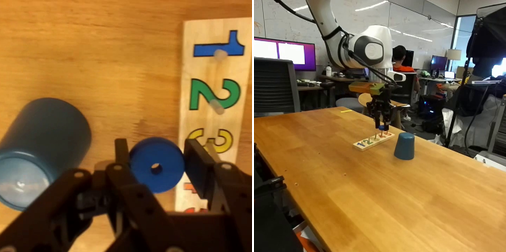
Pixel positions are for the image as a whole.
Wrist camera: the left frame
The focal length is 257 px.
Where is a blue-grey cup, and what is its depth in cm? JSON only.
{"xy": [39, 136], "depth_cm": 19.2}
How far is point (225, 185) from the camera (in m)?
0.106
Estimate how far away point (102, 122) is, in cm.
25.2
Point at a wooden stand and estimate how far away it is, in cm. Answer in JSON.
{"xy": [210, 70], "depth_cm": 22.0}
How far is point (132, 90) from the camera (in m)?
0.236
